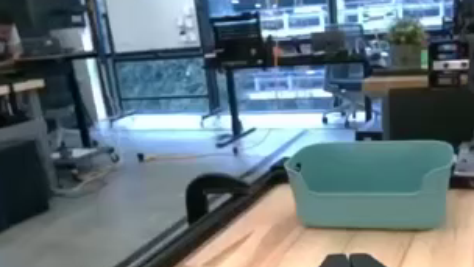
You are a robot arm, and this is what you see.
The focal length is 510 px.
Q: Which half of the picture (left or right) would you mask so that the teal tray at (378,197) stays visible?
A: left
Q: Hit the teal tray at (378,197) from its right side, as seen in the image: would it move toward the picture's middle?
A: yes
